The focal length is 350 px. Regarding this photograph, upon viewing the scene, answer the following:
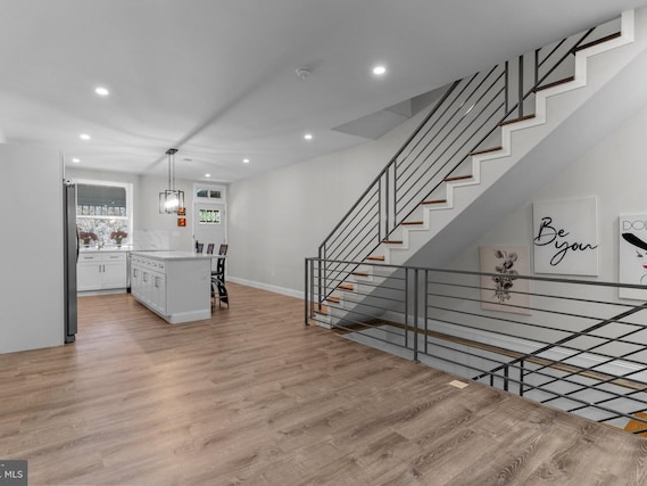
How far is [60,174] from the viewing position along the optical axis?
379cm

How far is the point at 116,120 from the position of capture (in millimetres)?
4558

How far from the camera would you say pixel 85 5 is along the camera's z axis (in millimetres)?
2361

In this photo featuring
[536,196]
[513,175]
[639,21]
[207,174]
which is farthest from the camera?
[207,174]

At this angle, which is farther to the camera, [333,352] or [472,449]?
[333,352]

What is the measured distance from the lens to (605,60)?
8.70 feet

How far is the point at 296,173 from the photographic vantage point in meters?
7.36

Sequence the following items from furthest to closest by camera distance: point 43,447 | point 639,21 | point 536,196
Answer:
1. point 536,196
2. point 639,21
3. point 43,447

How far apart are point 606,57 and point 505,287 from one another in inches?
101

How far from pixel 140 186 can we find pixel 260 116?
5.27 metres

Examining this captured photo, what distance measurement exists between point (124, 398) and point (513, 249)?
14.0ft

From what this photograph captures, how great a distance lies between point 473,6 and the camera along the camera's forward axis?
97.8 inches

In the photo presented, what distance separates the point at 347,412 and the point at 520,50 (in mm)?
3327

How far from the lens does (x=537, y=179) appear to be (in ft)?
12.2

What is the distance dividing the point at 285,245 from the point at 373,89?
4.40 meters

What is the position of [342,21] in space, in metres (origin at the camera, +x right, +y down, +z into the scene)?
(0.14, -1.66, 2.62)

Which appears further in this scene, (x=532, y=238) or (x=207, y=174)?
(x=207, y=174)

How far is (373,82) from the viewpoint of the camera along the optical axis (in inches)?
143

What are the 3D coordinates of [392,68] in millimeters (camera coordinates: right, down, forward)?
(658, -1663, 3357)

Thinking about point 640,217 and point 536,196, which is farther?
point 536,196

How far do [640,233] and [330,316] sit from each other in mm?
3353

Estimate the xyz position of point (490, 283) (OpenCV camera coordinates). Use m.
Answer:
(2.08, 0.51, 4.43)

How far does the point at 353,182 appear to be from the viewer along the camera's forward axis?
6.09 metres
